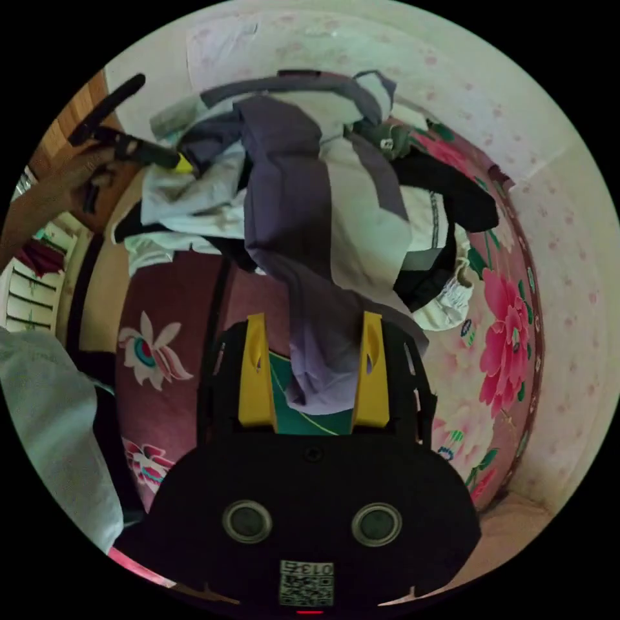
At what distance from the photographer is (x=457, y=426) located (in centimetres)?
30.7

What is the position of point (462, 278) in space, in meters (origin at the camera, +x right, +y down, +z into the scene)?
(0.270, -0.063, 0.254)

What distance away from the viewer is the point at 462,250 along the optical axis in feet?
0.917

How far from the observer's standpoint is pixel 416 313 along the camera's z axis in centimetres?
29.6

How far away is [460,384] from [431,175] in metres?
0.465

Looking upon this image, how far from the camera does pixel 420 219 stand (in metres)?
0.241

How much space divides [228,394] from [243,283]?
0.218 m

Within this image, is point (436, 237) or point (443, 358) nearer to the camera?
point (436, 237)

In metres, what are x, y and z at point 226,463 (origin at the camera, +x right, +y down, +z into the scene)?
(-0.026, 0.045, 0.040)

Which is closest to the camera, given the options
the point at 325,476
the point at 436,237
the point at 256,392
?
the point at 325,476

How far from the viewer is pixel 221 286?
0.253 meters

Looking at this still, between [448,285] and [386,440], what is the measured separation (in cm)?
33.2

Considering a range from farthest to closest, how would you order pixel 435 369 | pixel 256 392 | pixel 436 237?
1. pixel 435 369
2. pixel 436 237
3. pixel 256 392

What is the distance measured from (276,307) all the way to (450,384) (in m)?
0.398

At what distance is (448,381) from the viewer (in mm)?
313

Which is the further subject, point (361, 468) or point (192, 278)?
point (192, 278)

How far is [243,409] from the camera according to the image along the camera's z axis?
6.2cm

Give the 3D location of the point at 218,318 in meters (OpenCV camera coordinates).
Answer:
(-0.137, 0.007, 0.245)

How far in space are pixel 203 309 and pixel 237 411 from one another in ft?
0.759

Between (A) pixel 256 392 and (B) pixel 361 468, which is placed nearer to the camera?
(B) pixel 361 468

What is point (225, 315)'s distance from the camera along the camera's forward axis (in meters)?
0.247

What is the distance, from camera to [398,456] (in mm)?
42

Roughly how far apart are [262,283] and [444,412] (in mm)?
455
